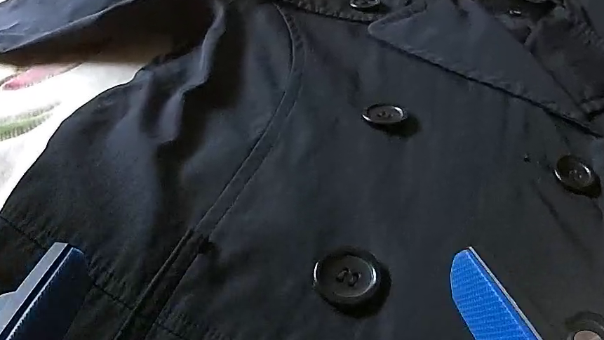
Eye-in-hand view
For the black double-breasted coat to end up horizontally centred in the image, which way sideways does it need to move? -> Left
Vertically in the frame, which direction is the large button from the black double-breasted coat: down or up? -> Down
